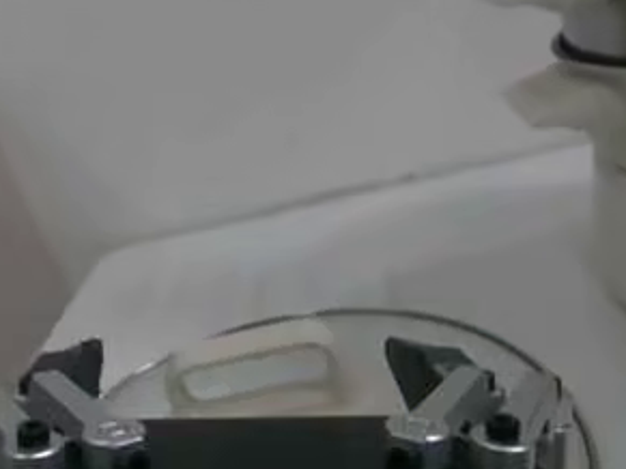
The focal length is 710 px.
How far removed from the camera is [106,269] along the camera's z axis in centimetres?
66.8

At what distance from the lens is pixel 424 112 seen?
27.48 inches

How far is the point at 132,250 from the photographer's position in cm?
69.9

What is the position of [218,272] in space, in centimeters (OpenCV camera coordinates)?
(-8.2, 3.2, 60.1)

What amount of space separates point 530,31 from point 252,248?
12.79 inches

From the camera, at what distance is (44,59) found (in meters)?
0.669

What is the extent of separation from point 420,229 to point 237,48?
246mm

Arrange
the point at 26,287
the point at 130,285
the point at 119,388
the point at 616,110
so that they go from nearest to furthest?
the point at 616,110 < the point at 119,388 < the point at 130,285 < the point at 26,287

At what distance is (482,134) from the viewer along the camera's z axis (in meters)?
0.707

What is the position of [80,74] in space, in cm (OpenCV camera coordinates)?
(-23.3, -16.0, 67.5)

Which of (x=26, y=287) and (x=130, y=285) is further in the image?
(x=26, y=287)

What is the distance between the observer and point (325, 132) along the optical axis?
70.2cm

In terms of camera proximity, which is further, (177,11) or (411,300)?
(177,11)

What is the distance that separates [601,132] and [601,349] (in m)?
0.113

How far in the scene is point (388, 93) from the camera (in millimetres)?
690

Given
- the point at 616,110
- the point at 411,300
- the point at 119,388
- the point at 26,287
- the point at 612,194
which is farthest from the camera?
the point at 26,287

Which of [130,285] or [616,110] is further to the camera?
[130,285]

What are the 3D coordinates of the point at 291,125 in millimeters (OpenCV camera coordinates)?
(-23, -108, 699)

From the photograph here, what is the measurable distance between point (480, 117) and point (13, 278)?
0.520 meters

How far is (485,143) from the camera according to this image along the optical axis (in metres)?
0.710

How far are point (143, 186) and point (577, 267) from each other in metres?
0.423

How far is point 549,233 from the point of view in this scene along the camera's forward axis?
539mm

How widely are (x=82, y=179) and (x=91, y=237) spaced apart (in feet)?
0.214
